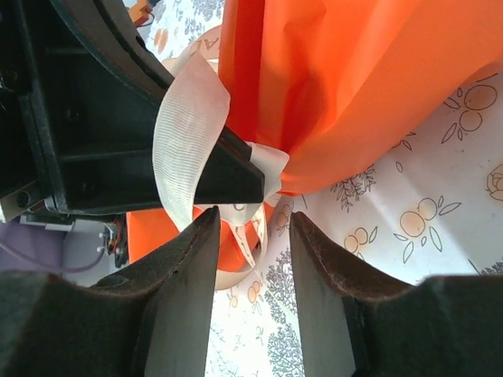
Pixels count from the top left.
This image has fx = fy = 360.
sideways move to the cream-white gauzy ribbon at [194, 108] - 0.02 metres to the left
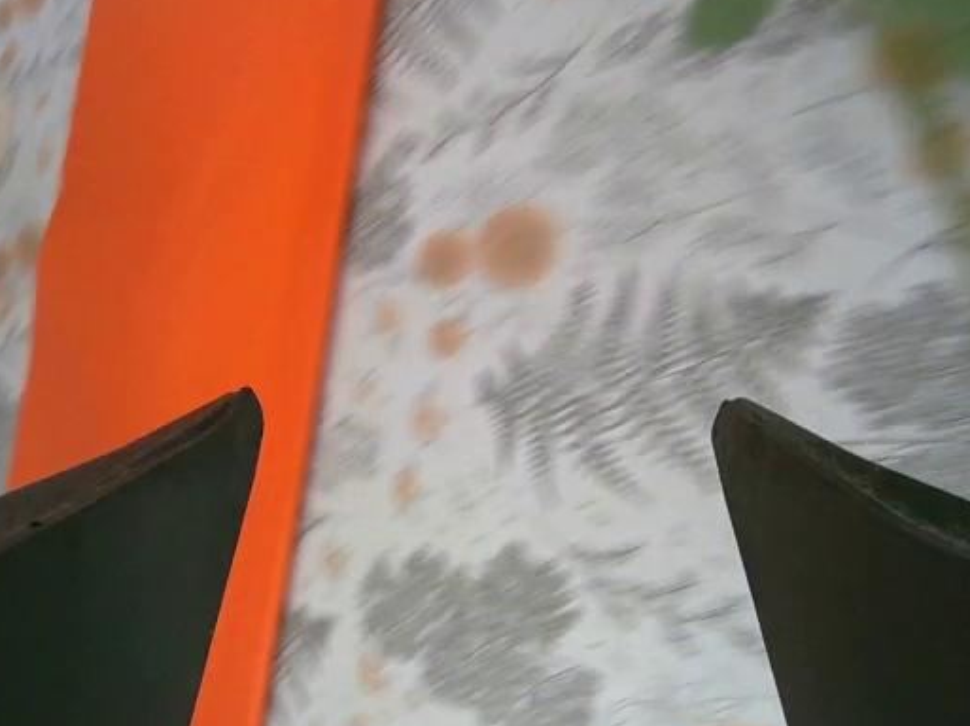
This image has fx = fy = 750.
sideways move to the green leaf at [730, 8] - 0.10 metres to the right
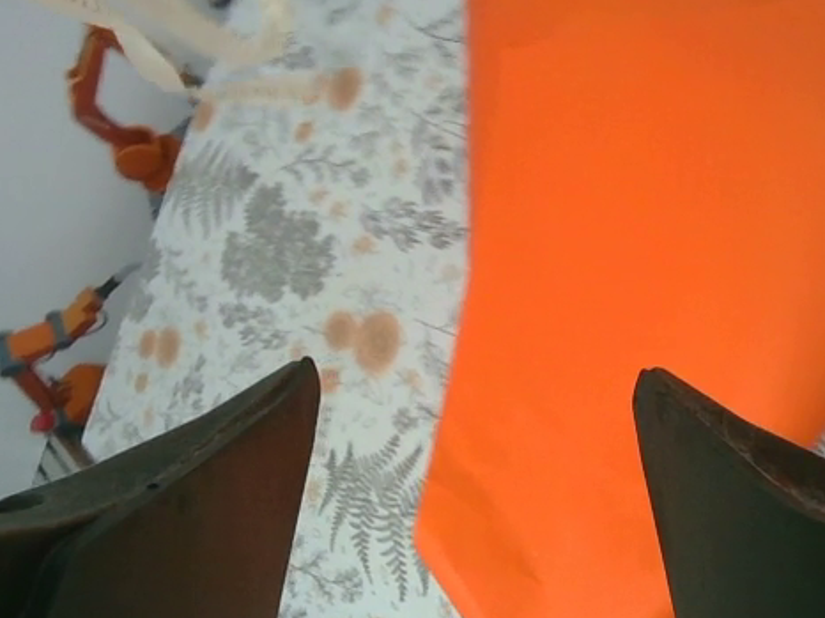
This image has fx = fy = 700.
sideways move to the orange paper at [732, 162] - 0.12 metres to the right
